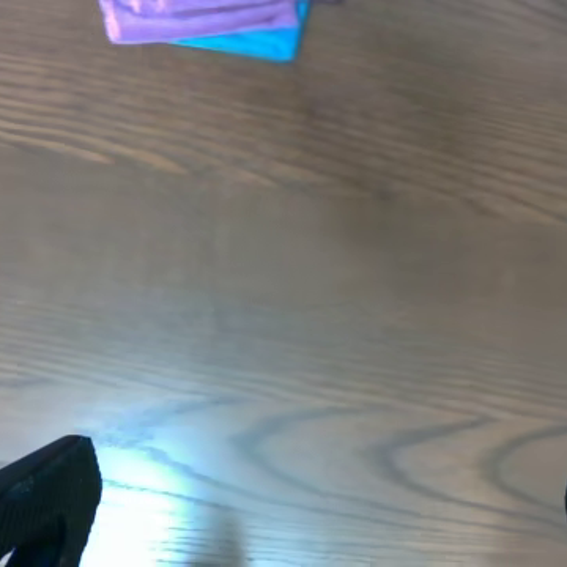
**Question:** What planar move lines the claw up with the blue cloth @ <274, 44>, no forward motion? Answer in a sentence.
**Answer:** Lining up the fingers on the blue cloth @ <274, 44> means moving them 47 millimeters left and 65 millimeters up.

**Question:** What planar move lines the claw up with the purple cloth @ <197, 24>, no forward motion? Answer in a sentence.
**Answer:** Lining up the fingers on the purple cloth @ <197, 24> means moving them 105 millimeters left and 80 millimeters up.

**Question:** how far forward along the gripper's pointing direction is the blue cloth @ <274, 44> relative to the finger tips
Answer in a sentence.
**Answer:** Depth-wise, along the approach, the blue cloth @ <274, 44> lies in front of the fingers by 408 millimeters.

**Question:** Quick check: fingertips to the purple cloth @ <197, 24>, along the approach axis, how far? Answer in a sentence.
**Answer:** Only counting the approach direction, the purple cloth @ <197, 24> is forward of the fingertip plane by 380 millimeters.

